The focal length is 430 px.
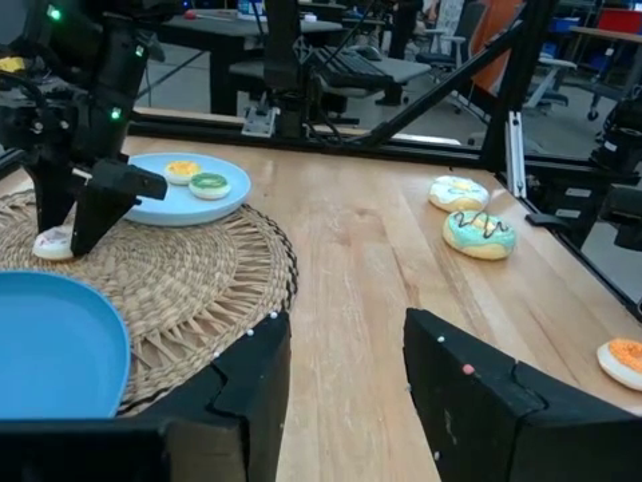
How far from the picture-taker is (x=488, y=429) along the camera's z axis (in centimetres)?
6.7

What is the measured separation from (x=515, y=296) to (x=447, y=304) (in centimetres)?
8.1

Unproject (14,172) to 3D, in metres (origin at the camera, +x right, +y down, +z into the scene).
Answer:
(-0.402, -0.090, 0.546)

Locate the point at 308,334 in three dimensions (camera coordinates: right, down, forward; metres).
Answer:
(-0.011, 0.077, 0.360)

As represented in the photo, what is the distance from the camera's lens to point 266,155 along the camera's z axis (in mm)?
708

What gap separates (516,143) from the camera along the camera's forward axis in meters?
0.717

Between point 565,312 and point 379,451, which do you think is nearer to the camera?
point 379,451

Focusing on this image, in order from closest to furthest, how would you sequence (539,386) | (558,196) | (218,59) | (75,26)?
(539,386) → (75,26) → (558,196) → (218,59)

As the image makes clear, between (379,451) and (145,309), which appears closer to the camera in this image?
(379,451)

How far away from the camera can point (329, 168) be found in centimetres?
69.2

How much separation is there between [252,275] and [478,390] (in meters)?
0.355

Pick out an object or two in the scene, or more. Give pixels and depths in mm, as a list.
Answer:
- donut (52, 244): 380 mm

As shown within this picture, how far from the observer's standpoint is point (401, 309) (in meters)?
0.403

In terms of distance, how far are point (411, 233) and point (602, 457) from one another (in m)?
0.496

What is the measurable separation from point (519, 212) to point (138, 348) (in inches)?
21.31

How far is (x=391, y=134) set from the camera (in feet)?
2.461

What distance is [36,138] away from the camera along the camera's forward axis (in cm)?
34.2

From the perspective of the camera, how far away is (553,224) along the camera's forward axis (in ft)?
1.967
